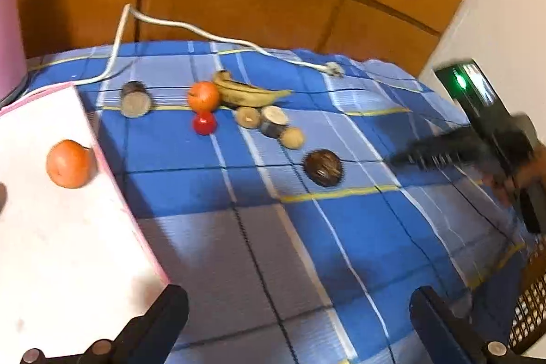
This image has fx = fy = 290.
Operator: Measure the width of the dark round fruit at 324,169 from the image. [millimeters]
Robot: 45 millimeters
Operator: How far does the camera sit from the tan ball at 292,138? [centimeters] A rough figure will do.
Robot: 31 centimeters
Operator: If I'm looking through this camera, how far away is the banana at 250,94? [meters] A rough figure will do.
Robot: 0.30 meters
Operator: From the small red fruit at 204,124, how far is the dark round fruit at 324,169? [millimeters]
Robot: 135 millimeters
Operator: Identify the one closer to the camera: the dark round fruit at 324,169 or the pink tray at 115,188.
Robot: the pink tray
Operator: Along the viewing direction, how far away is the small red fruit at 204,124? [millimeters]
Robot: 280 millimeters
